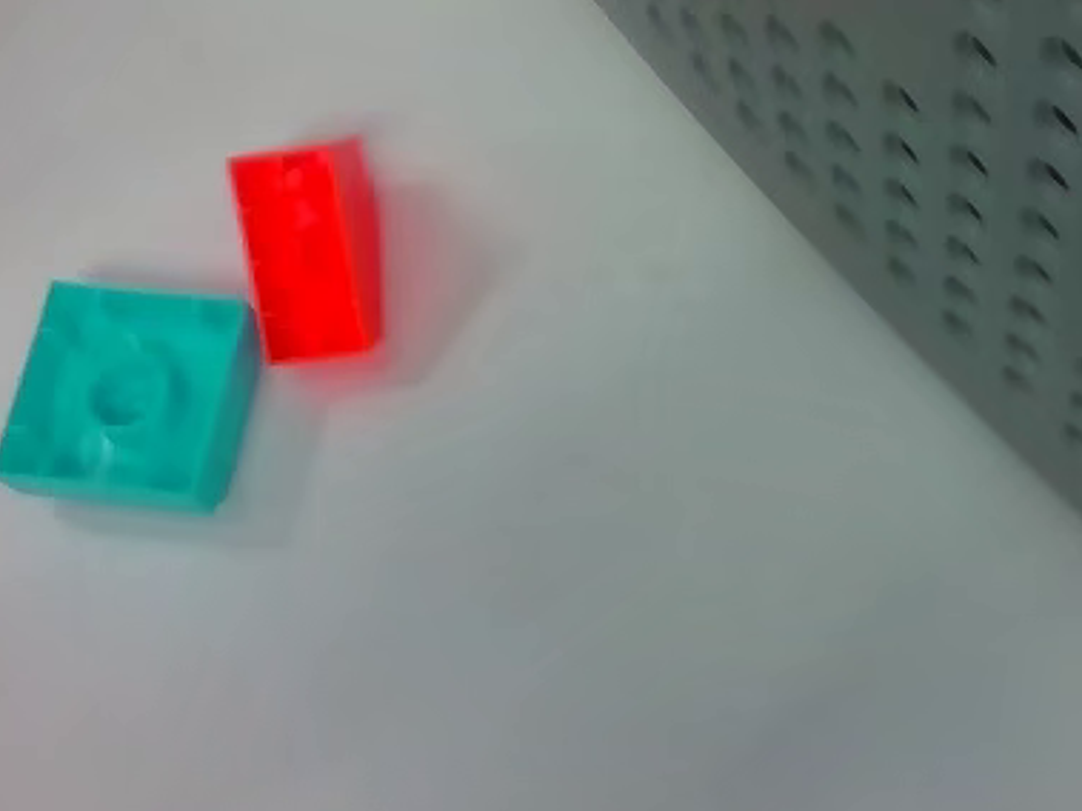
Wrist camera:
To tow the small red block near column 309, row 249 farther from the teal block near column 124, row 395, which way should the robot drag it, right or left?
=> Right
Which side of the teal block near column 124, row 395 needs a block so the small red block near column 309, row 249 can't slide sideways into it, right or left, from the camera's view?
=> Right
